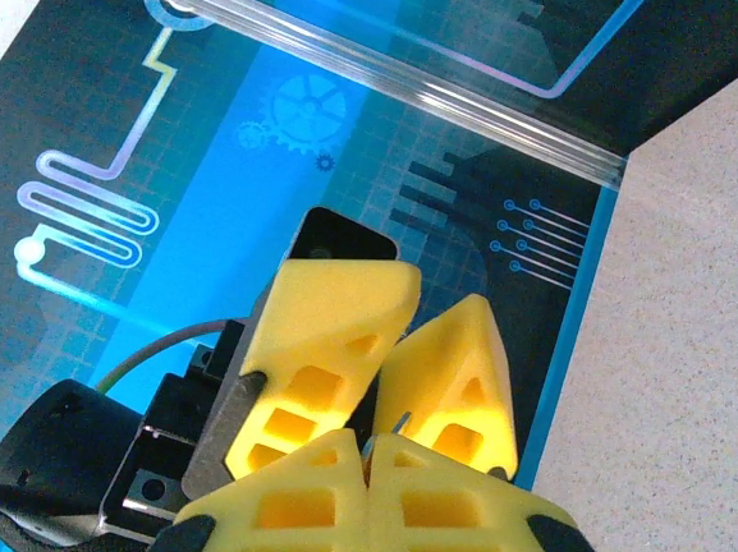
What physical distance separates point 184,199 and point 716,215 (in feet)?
2.227

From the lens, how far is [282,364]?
10.3cm

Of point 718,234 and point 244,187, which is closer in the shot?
point 718,234

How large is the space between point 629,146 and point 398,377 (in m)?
0.784

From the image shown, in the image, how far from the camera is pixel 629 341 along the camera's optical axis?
567 millimetres

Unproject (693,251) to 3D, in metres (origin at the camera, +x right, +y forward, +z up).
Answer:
(0.339, 0.523, 0.026)

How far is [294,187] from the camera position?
0.774m

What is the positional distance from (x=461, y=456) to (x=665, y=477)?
0.417 metres

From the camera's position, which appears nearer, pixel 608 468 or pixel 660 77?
pixel 608 468

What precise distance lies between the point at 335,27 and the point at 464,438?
804 millimetres

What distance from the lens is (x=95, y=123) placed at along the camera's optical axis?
29.90 inches

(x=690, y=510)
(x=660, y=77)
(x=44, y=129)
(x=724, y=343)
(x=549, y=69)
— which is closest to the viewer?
(x=690, y=510)

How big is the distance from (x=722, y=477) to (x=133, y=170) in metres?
0.792

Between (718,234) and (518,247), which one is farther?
(518,247)

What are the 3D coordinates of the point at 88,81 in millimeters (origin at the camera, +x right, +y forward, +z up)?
(-439, 771, 306)

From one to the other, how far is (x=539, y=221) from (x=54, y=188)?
747 mm

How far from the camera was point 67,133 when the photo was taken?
0.751 meters

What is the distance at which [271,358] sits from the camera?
0.103m

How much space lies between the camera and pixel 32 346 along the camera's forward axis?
26.85 inches

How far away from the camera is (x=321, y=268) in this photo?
115mm

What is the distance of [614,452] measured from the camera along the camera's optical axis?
0.513 metres

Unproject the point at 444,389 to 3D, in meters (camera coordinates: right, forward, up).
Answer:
(0.016, 0.109, -0.025)

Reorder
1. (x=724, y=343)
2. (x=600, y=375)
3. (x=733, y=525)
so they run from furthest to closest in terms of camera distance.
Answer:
(x=600, y=375)
(x=724, y=343)
(x=733, y=525)
